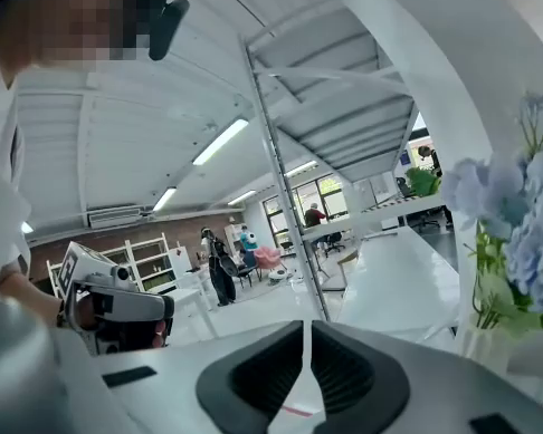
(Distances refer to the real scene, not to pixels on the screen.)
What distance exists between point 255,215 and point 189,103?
3241 millimetres

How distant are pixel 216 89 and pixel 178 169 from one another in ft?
6.32

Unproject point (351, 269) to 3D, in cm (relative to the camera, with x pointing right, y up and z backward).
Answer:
(66.7, -44.2, -126.9)

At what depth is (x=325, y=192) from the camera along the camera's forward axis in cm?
439.6

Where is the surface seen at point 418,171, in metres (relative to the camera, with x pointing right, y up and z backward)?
(0.454, 0.161, -0.407)

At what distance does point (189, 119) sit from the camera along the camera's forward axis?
2.18m

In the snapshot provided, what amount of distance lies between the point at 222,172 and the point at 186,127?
1687 mm

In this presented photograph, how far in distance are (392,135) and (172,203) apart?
519.9 cm

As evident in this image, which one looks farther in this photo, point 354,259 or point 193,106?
point 193,106

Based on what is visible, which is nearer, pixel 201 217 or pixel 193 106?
pixel 193 106

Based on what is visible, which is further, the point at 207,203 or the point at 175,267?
the point at 207,203

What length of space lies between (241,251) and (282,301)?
6.905ft

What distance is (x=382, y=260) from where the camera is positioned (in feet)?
3.39

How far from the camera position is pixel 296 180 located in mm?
4635

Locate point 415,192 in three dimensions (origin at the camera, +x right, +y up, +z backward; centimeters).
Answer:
(46.1, 9.4, -43.0)

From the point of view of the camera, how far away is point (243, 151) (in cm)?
334.2

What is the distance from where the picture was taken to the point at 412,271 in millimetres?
696

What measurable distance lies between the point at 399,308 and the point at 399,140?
108.7 centimetres

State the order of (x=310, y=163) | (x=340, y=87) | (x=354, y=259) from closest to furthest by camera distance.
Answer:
1. (x=340, y=87)
2. (x=354, y=259)
3. (x=310, y=163)

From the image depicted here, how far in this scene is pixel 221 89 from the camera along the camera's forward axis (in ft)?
6.11

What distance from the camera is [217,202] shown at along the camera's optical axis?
15.817 ft

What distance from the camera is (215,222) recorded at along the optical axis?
5.17m

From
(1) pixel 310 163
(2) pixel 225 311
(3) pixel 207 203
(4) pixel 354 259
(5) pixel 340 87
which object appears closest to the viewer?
(5) pixel 340 87
